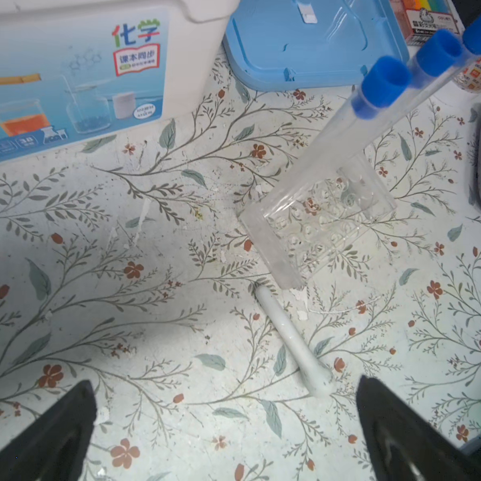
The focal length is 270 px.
Operator: You're trying to reach the white pestle at (288, 333). Move left or right?
Robot: right
Operator: Compute the lateral displacement of the tube rack at (321, 221) from the center of the fingertips. A rough figure will do.
Robot: 100 mm right
Operator: What's the approach-axis offset to the tube rack at (321, 221) from the fingertips? A rough figure will do.
Robot: 193 mm
Operator: what's the forward distance to the white pestle at (288, 333) from the fingertips along the tool axis
A rough figure will do.
Robot: 110 mm
